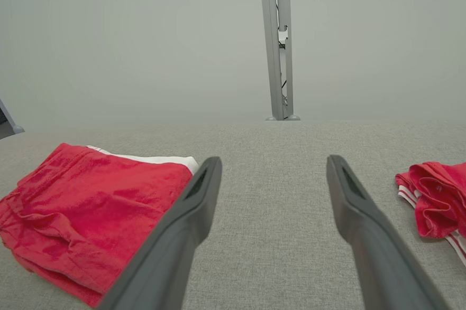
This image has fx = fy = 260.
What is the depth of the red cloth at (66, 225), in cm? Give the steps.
Real span ≈ 14.0 cm
Opposite edges: (32, 271), (118, 156)
Span in pixels = sqrt((118 - 32)^2 + (271 - 156)^2) = 144 px
Distance from the camera = focal length * real span / span in pixels = 260 * 14.0 / 144 = 25.3 cm
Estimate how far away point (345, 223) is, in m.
0.086
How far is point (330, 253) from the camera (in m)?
0.243
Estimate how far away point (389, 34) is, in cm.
67.0
